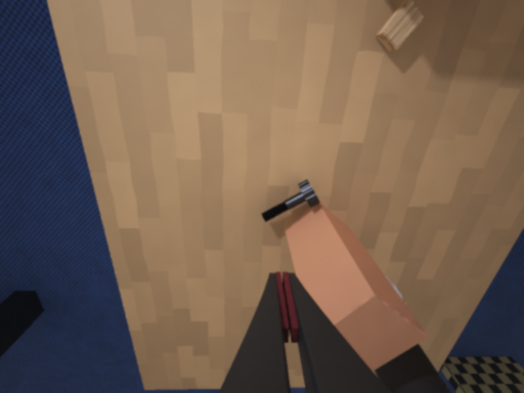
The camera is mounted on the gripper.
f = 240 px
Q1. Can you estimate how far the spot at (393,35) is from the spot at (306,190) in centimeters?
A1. 15.0 centimetres

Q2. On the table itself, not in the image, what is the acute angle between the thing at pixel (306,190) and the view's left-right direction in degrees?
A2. 30°

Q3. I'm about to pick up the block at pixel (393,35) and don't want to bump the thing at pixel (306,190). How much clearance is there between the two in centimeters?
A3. 13.5 centimetres

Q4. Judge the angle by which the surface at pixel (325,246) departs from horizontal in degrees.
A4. 90°

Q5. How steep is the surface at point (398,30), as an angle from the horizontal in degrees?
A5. 0°

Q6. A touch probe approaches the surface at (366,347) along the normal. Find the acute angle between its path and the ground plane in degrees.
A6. 90°

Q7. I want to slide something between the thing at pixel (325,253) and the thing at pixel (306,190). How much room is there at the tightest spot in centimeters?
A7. 0.5 centimetres

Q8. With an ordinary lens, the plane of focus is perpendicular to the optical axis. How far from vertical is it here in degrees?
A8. 66°

